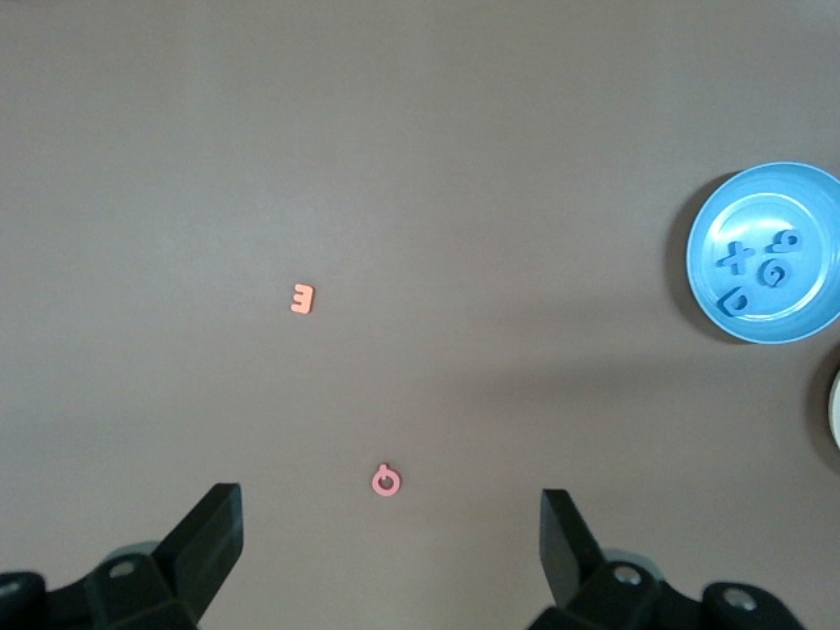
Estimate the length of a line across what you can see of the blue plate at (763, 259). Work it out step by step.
Physical size ≈ 19.4 cm
Opposite edges: (763, 166), (763, 343)
Size in the image = 343 − 166 = 177 px
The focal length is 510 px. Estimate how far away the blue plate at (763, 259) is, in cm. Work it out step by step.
Distance from the camera = focal length × physical size ÷ size in the image = 510 × 19.4 ÷ 177 = 55.9 cm
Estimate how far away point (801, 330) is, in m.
0.563
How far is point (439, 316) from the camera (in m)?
0.588
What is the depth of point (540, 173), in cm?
57.0
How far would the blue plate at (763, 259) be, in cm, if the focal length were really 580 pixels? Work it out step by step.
Distance from the camera = focal length × physical size ÷ size in the image = 580 × 19.4 ÷ 177 = 63.6 cm
